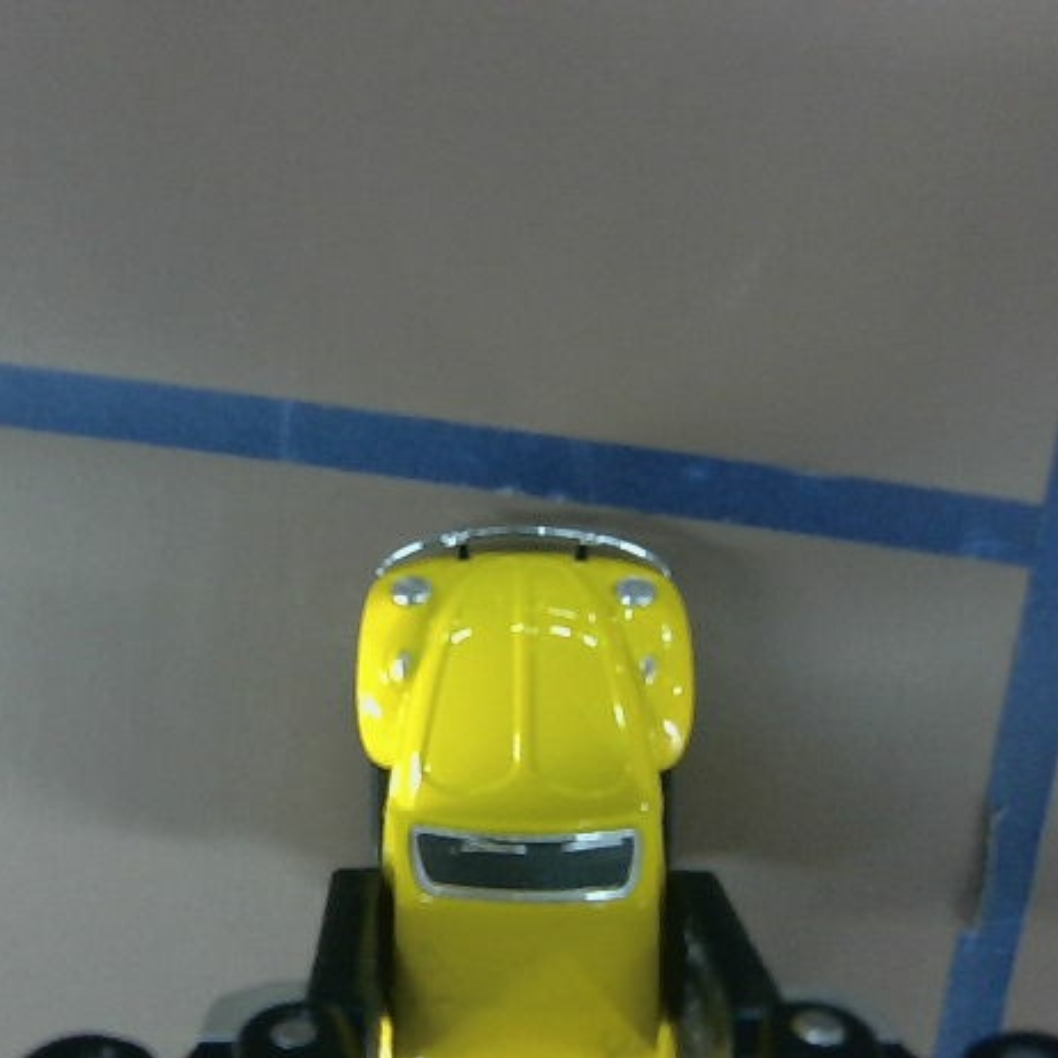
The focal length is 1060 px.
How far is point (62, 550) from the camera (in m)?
0.174
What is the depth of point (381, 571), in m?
0.169
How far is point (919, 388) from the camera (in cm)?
16.3
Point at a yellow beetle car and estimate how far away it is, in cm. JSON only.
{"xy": [527, 651], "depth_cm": 14.2}
